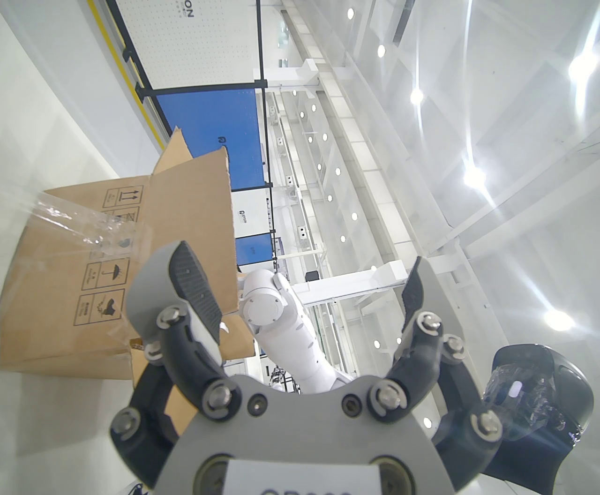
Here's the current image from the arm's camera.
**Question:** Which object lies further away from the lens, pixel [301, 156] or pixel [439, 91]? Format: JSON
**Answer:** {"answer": "pixel [301, 156]"}

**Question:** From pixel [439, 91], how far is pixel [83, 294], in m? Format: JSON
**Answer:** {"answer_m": 5.63}

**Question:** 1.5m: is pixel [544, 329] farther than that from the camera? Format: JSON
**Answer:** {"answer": true}

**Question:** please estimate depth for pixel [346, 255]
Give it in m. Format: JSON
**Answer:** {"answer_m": 7.30}

